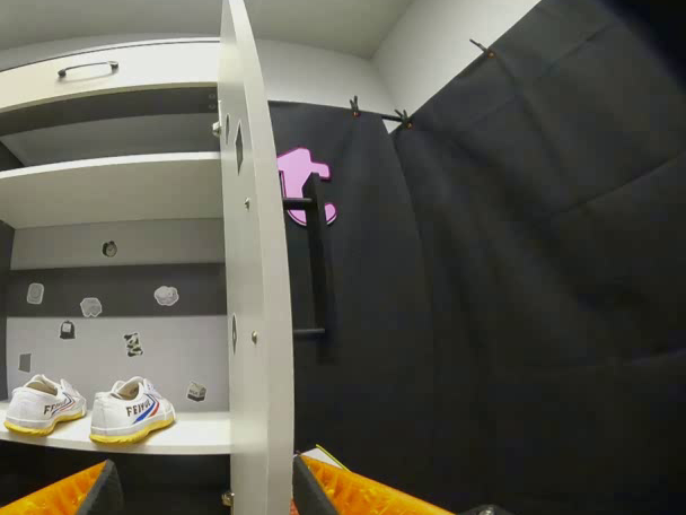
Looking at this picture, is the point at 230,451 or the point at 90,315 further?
the point at 90,315

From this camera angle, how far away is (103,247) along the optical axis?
2.129 feet

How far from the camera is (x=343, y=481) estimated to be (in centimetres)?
11.9

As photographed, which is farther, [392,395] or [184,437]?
[392,395]

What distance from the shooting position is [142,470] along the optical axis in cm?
51.8

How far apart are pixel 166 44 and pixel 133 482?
3.266 feet

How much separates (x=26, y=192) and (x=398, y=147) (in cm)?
113.1

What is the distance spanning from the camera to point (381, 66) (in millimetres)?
2086

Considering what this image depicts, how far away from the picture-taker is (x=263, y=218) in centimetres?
20.7

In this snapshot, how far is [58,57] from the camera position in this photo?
0.447 m

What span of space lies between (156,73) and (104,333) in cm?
59.0

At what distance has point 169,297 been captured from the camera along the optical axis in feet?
2.204

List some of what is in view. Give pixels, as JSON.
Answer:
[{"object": "black cloth wall", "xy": [548, 272]}]

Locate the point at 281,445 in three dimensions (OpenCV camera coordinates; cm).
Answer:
(-2.5, 11.4, 17.0)

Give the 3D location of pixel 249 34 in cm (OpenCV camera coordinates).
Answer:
(-5.9, -23.6, 27.2)

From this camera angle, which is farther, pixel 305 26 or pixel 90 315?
pixel 305 26

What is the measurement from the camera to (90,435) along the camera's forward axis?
303 mm

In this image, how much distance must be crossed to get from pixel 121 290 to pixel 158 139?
1.233ft
